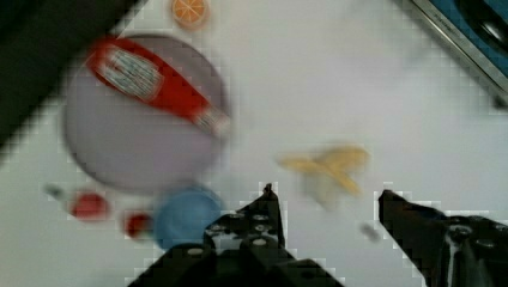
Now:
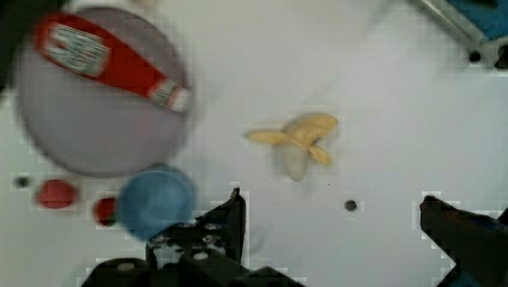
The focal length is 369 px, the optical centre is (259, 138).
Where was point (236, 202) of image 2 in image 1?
on the gripper
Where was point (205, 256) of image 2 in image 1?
on the gripper
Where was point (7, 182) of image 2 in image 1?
out of view
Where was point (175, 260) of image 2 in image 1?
on the gripper
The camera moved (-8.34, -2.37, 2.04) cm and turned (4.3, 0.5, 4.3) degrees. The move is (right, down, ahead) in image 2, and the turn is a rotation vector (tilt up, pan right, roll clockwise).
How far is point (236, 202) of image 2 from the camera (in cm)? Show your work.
Match in image 1: it moves with the camera, so can't triangulate
Depth ≈ 14.3 cm
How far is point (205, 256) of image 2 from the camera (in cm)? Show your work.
Match in image 1: it moves with the camera, so can't triangulate
Depth ≈ 9.8 cm
